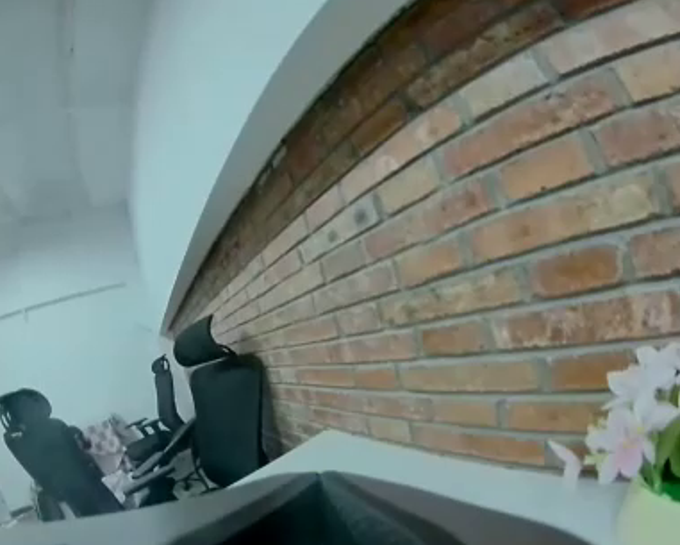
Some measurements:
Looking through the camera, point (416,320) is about 436 millimeters away.
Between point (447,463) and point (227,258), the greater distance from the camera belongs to point (227,258).
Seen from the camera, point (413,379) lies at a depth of 447 millimeters.
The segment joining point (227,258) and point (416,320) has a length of 821 millimeters.
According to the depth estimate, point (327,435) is 624 millimeters from the camera.
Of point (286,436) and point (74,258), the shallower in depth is point (286,436).
